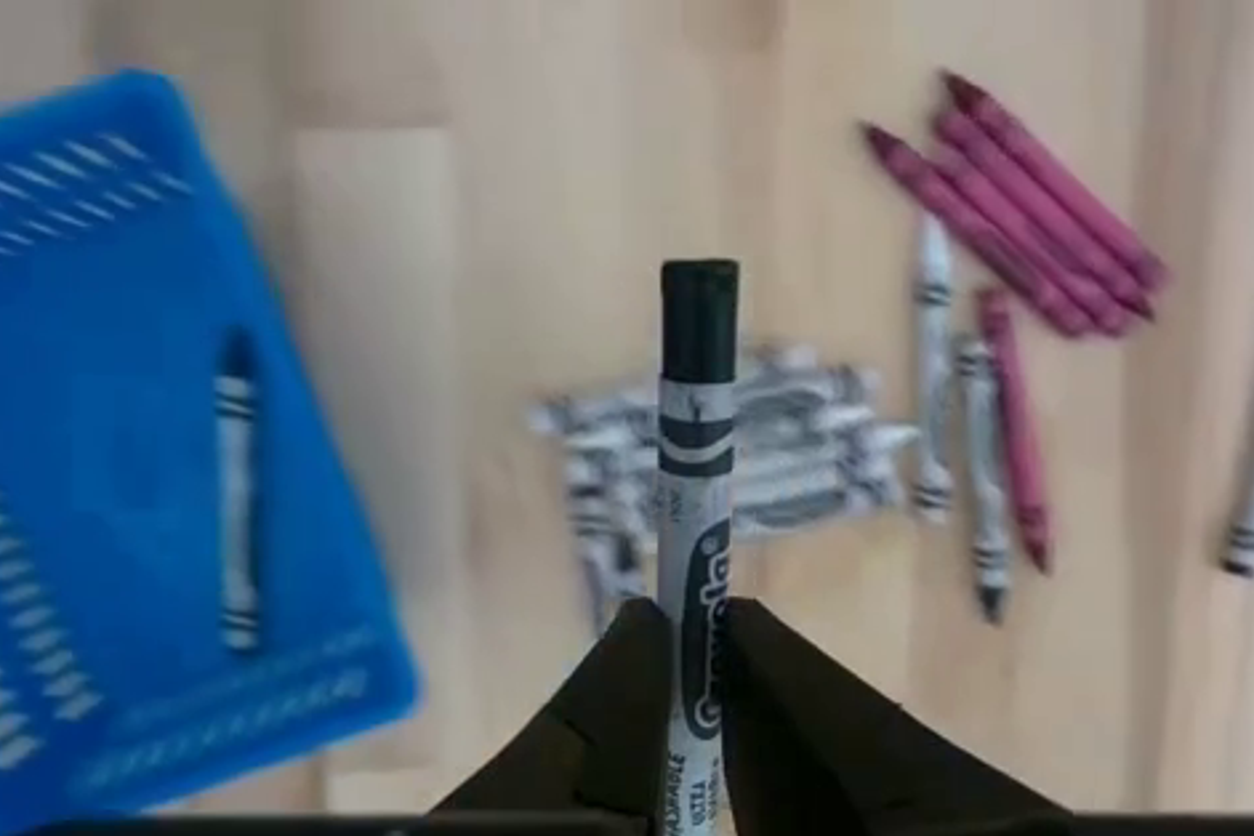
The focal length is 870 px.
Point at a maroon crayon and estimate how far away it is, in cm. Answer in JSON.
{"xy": [978, 105], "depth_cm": 24.5}
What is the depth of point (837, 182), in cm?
25.0
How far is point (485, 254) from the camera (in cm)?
24.4
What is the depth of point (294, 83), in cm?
23.1
